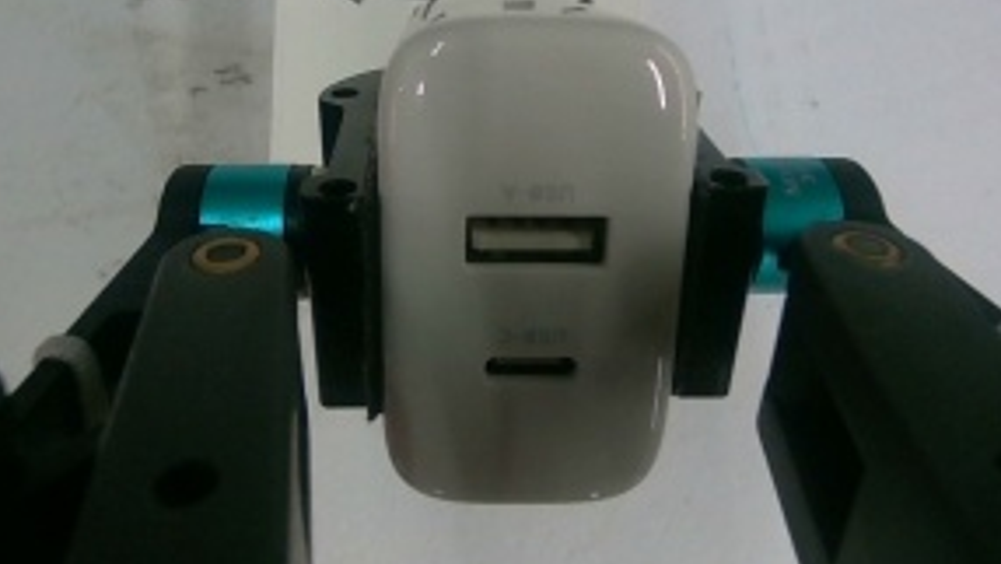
distance camera to the white USB charger	9 cm
grip width for the white USB charger	3 cm
max dimension of the white USB charger	6 cm
